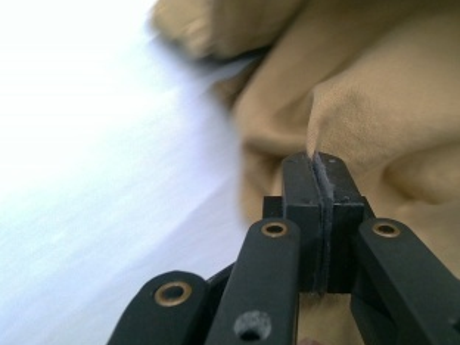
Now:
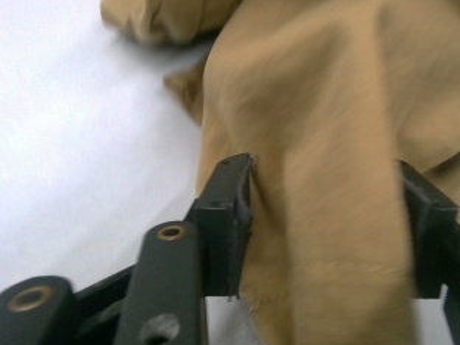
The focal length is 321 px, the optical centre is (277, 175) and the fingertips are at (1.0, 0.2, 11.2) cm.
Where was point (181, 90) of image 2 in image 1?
[229, 94]
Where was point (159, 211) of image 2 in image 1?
[195, 209]
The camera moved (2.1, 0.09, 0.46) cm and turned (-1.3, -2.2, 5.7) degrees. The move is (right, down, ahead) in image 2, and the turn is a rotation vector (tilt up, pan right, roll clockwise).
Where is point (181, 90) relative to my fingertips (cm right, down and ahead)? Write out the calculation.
Match in image 1: (229, 94)
Lens distortion: small
With the camera's turn undone = (229, 94) rotated by (1.3, 2.2, -5.7) degrees = (233, 91)
Parallax in x = 233 - 181 = 52 px
Pixels from centre = 233 - 277 = -44 px
Depth = (focal length * move right - pixels from centre * move ahead) / parallax = (321 * 2.1 - (-44) * 0.46) / 52 = (674.1 - (-20.24)) / 52 = 694.34 / 52 = 13.4 cm
Right of the camera = (x - centre x) * depth / focal length = (181 - 277) * 13.4 / 321 = -4.0 cm
Down from the camera = (y - centre y) * depth / focal length = (90 - 175) * 13.4 / 321 = -3.5 cm
Offset = (right, down, depth) - fingertips = (-4.0, -3.5, 13.4) - (1.0, 0.2, 11.2) = (-5.0, -3.7, 2.2) cm
Would the fingertips close on that exact spot? no
